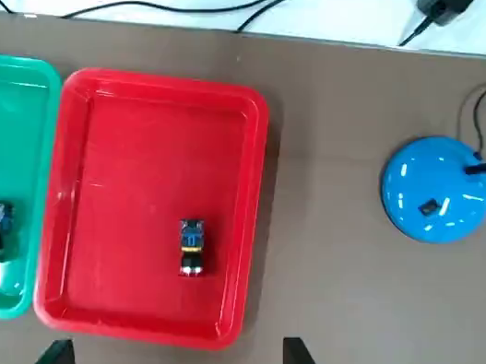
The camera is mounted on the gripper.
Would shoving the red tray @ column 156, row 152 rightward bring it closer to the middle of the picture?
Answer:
Yes.
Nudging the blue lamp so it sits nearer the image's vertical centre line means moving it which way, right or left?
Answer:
Left.
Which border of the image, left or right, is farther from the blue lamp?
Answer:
Left.
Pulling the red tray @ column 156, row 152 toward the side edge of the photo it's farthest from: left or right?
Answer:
Right.
